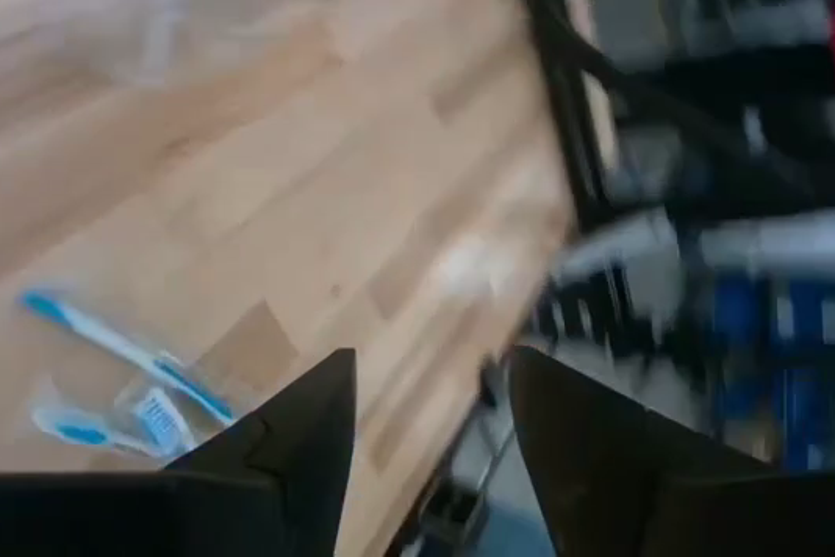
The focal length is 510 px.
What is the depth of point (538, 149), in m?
0.58
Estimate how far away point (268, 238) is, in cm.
30.3
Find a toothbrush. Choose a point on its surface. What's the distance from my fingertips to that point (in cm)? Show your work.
Where the fingertips would meet: pixel (439, 368), depth ≈ 11.0 cm
Toothbrush: pixel (43, 304), depth ≈ 21.6 cm
Forward = object depth − fingertip depth = 21.6 − 11.0 = 10.6 cm
Right of the fingertips ≈ -16.1 cm
Down from the fingertips ≈ -0.9 cm
Straight-line distance = √(forward² + right² + down²) = √(10.6² + (-16.1)² + (-0.9)²) = 19.3 cm
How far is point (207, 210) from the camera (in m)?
0.27
